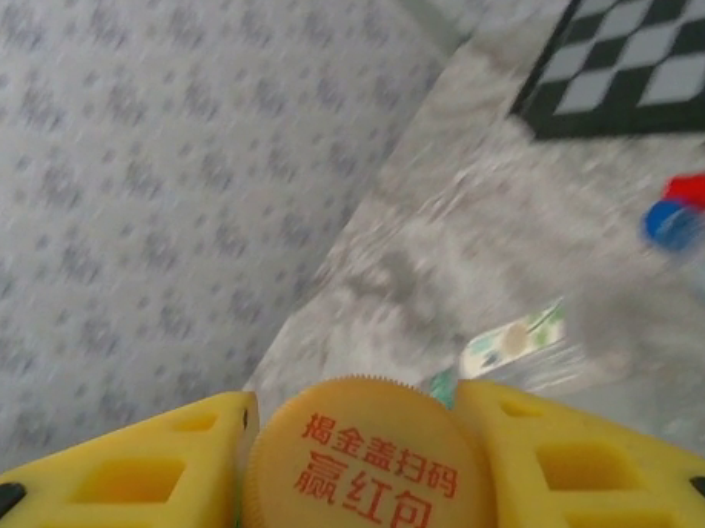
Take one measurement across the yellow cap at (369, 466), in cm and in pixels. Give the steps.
True span: about 2.7 cm
Endpoints: (249, 466), (484, 466)
Span in the image = 484 - 249 = 235 px
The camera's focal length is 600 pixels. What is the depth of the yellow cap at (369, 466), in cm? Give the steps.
Distance = focal length * true span / span in the image = 600 * 2.7 / 235 = 6.9 cm
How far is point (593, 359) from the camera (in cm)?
38.7
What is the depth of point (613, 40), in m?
0.505
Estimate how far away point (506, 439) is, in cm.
7.1
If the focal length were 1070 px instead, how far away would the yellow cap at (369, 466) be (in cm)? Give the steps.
Distance = focal length * true span / span in the image = 1070 * 2.7 / 235 = 12.3 cm
